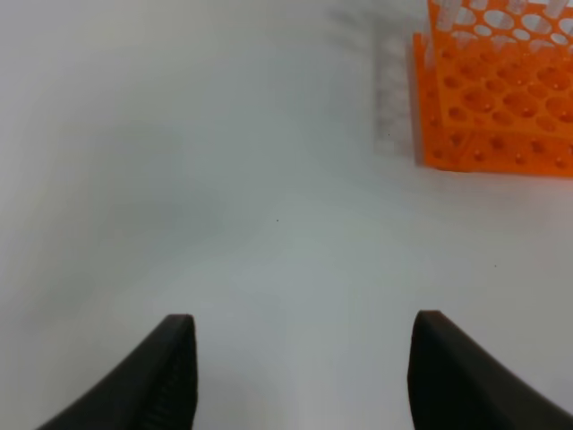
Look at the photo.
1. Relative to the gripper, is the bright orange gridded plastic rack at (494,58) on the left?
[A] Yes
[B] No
[B]
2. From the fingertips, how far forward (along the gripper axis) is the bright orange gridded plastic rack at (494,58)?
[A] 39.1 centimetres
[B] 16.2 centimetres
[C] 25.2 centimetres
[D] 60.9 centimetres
[A]
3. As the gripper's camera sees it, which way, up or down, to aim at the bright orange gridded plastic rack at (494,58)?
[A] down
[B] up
[B]
